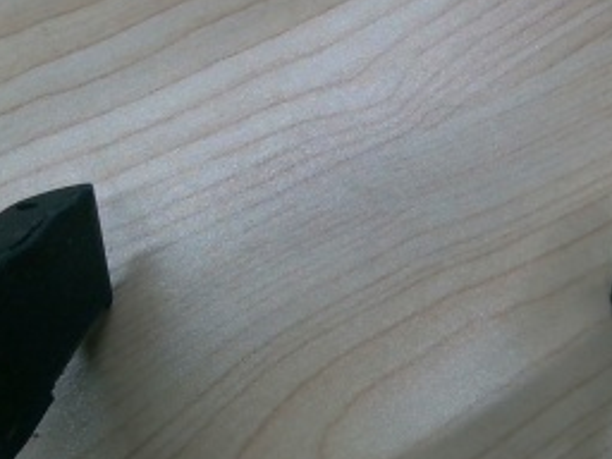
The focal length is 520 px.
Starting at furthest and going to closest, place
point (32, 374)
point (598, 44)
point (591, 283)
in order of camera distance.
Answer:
point (598, 44) → point (591, 283) → point (32, 374)

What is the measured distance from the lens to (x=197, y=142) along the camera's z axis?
11.0 centimetres

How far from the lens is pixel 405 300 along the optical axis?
0.097 meters

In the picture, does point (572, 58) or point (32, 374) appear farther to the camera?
point (572, 58)

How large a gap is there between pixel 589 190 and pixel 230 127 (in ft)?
0.248

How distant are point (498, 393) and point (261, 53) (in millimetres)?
86

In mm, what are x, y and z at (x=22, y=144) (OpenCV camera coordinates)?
(-59, -18, 110)

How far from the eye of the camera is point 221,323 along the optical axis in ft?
0.317

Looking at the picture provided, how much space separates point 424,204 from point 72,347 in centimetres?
6.8

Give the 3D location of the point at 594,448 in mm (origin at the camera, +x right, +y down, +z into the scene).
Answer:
(49, 37, 87)

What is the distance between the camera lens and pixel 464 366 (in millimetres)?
92

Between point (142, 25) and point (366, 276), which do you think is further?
point (142, 25)

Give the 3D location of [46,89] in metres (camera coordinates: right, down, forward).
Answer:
(-0.057, -0.031, 0.115)

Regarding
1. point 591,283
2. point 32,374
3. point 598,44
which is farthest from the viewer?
point 598,44

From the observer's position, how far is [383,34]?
11.9 centimetres

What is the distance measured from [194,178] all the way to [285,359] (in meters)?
0.041

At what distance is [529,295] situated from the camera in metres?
0.097

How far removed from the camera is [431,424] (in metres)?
0.089

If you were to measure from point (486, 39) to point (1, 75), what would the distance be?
110 mm

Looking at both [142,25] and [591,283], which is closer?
[591,283]

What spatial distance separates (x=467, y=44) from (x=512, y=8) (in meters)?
0.016

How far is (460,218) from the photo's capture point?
10.3 cm

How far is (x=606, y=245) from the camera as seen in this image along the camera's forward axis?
3.92 inches
